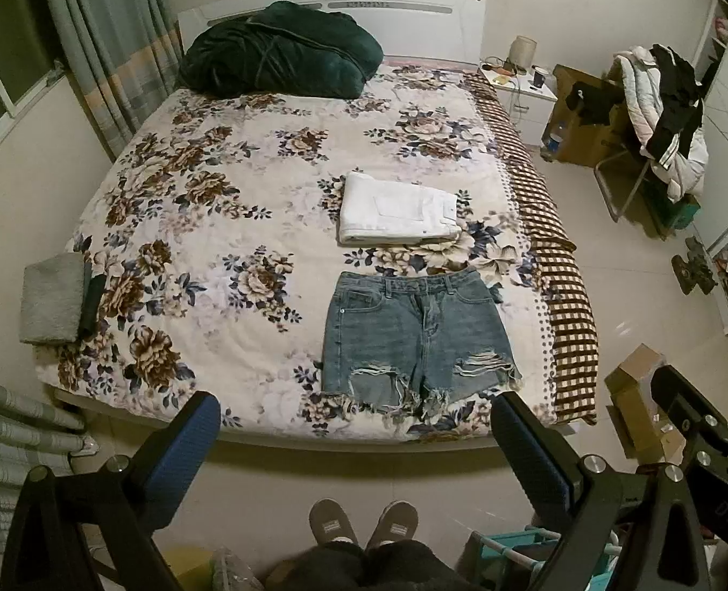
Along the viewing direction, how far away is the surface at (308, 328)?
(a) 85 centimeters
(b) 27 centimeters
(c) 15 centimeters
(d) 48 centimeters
(a)
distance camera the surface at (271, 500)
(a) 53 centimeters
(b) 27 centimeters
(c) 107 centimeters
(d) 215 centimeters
(c)
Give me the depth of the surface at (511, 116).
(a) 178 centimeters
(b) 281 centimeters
(a)
